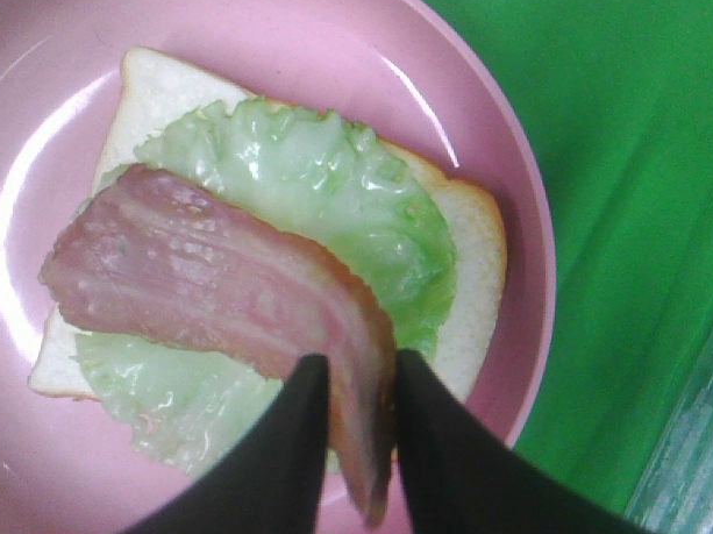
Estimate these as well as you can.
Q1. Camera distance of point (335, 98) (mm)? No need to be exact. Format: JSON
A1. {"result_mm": 189}

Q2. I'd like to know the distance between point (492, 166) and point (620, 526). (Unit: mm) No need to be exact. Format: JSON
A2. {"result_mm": 134}

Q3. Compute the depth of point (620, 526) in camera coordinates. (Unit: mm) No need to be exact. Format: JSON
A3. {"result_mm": 63}

